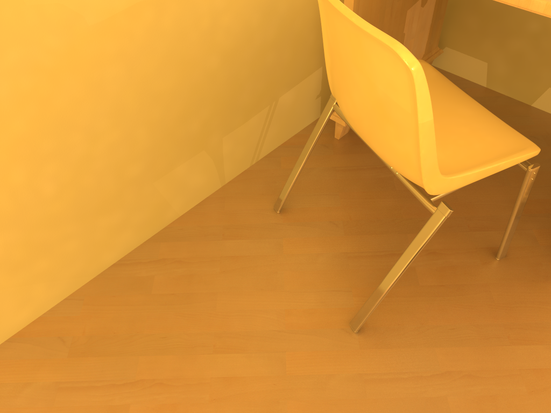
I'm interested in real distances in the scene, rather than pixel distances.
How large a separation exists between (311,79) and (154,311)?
100 cm

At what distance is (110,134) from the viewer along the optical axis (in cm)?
125

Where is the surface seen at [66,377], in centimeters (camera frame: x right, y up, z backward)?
(-56, -45, -127)

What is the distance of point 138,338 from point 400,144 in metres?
0.88

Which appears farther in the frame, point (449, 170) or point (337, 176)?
point (337, 176)

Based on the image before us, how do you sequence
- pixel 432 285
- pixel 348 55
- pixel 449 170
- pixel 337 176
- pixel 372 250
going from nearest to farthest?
pixel 348 55, pixel 449 170, pixel 432 285, pixel 372 250, pixel 337 176

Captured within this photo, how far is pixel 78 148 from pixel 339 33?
2.28 feet

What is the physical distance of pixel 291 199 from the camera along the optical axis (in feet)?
5.45

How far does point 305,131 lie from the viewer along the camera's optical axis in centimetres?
190

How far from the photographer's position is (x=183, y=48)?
1.28m

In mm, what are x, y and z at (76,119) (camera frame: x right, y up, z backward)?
(-482, 212, -1155)

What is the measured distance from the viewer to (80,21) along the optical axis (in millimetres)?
1040

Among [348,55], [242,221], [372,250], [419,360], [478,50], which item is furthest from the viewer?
[478,50]

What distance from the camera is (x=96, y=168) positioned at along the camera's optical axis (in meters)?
1.27

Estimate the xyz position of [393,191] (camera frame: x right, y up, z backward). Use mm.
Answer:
(412, 52, -1666)

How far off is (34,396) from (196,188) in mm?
763

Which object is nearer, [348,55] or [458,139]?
[348,55]

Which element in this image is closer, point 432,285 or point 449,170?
point 449,170

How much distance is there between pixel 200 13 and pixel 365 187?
0.80 metres

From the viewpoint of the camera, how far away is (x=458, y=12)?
195 cm

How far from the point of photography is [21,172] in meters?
1.12

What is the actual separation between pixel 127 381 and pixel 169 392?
12 cm

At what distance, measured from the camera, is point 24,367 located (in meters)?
1.30
